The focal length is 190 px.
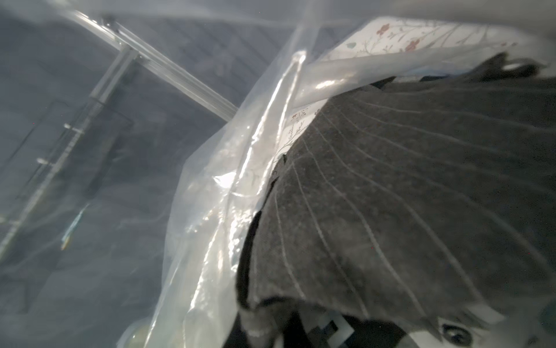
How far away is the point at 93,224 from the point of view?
0.472 meters

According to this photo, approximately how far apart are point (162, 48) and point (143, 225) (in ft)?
1.564

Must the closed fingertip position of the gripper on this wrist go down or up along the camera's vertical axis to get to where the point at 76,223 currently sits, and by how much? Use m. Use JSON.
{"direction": "down", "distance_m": 0.065}

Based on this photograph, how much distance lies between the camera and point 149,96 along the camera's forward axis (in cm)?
58.3

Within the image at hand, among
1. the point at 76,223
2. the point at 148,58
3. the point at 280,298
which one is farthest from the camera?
the point at 148,58

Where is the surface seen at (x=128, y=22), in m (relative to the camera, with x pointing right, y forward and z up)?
(-0.382, 0.526, 0.374)

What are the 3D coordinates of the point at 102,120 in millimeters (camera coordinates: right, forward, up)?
(-438, 509, 122)

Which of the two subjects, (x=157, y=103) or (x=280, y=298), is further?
(x=157, y=103)

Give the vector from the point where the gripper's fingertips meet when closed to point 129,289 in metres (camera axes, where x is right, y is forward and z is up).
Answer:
(-0.361, 0.403, -0.233)

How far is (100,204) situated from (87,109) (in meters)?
0.224

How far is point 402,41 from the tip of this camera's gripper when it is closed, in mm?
316

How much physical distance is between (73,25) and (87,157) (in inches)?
12.88

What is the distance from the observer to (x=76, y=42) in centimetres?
50.3

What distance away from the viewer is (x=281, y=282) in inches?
2.90

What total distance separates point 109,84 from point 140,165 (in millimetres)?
217

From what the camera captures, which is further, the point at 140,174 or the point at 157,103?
the point at 157,103

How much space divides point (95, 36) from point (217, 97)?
1.126 feet

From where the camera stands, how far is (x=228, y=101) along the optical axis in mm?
696

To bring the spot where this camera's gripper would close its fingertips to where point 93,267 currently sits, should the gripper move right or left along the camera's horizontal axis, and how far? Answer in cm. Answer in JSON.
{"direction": "left", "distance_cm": 42.1}

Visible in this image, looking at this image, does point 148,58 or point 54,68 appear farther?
point 148,58

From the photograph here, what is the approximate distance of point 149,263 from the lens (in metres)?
0.528

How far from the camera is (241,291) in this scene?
0.075 meters

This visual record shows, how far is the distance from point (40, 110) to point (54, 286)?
1.221ft

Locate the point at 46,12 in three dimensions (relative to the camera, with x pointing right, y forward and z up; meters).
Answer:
(-0.551, 0.478, 0.363)

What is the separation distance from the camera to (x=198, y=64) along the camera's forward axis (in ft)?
1.933

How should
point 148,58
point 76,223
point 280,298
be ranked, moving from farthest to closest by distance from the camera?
point 148,58, point 76,223, point 280,298

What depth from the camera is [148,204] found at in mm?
543
